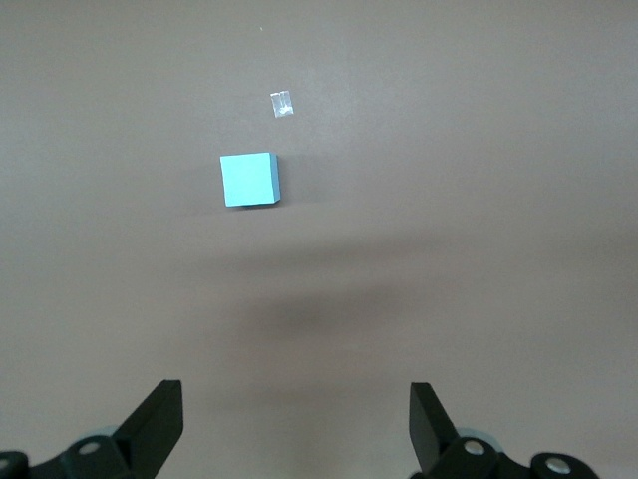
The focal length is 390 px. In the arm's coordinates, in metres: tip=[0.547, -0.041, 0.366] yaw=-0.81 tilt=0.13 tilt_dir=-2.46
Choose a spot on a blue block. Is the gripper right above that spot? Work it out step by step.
Blue block: pixel (251, 175)
Spot straight below the gripper: (317, 231)
Gap right in the image: about -0.075 m
Gap up in the image: about 0.079 m
Image right, in the arm's axes = (cos(yaw), sin(yaw)) = (cos(-0.81), sin(-0.81)) = (0.689, -0.724)
Image up, in the arm's axes = (-sin(yaw), cos(yaw)) = (0.724, 0.689)
Move = gap right * image right + gap up * image up = -0.075 * (0.689, -0.724) + 0.079 * (0.724, 0.689) = (0.006, 0.109) m
Goal = tip + move = (0.547, -0.041) + (0.006, 0.109) = (0.553, 0.068) m
Distance to move = sqrt(0.006^2 + 0.109^2) = 0.109 m
Lined up (within 0.02 m)? 0.109 >= 0.02, so no
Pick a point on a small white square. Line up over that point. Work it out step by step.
Small white square: pixel (282, 105)
Spot straight below the gripper: (317, 231)
Gap right in the image: about -0.041 m
Gap up in the image: about 0.163 m
Image right, in the arm's axes = (cos(yaw), sin(yaw)) = (cos(-0.81), sin(-0.81)) = (0.689, -0.724)
Image up, in the arm's axes = (-sin(yaw), cos(yaw)) = (0.724, 0.689)
Move = gap right * image right + gap up * image up = -0.041 * (0.689, -0.724) + 0.163 * (0.724, 0.689) = (0.090, 0.142) m
Goal = tip + move = (0.547, -0.041) + (0.090, 0.142) = (0.637, 0.101) m
Distance to move = sqrt(0.090^2 + 0.142^2) = 0.168 m
Lined up to begin with (within 0.02 m)? 0.168 >= 0.02, so no
